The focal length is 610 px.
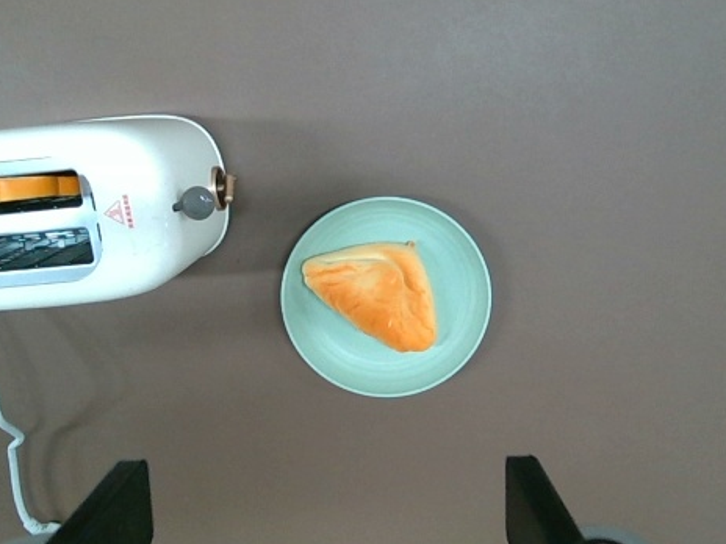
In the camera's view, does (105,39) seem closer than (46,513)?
Yes

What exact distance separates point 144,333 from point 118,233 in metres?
0.220

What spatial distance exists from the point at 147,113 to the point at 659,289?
51.9 cm

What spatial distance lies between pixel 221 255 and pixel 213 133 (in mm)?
118

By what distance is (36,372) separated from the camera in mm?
633

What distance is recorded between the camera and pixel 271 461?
0.650 m

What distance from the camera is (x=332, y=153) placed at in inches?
22.13

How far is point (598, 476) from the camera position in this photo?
64.0cm

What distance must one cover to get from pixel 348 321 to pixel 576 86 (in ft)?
1.006

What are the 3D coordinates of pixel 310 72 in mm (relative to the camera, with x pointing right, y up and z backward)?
(-48, 182, -544)

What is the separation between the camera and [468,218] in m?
0.573

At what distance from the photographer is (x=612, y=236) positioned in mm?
573

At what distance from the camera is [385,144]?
558 mm

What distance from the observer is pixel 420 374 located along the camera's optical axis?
1.971 ft

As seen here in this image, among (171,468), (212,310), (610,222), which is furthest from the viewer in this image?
(171,468)

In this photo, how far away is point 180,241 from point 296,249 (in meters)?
0.141

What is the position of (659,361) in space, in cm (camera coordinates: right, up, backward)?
(29.9, -9.0, -60.4)

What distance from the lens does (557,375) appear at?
61.2cm

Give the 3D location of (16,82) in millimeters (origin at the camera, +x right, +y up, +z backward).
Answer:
(-323, 178, -555)

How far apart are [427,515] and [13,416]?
455mm

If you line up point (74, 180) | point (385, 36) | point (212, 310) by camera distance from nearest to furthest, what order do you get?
1. point (74, 180)
2. point (385, 36)
3. point (212, 310)

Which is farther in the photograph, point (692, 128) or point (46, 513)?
point (46, 513)
